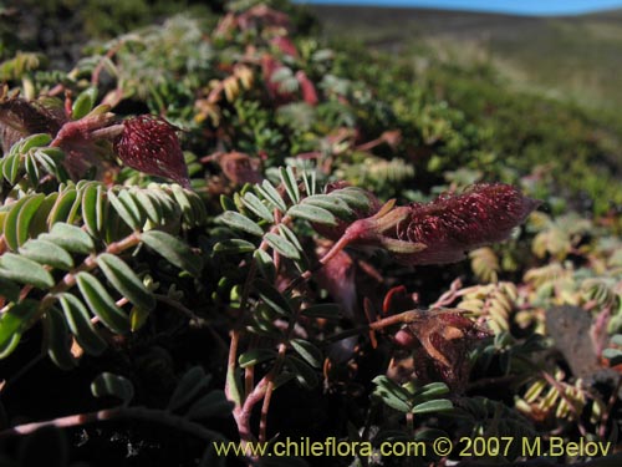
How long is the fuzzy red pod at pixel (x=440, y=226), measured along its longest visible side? 28 mm
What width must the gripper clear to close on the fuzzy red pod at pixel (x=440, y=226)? 8 mm
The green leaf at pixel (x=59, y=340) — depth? 98 mm
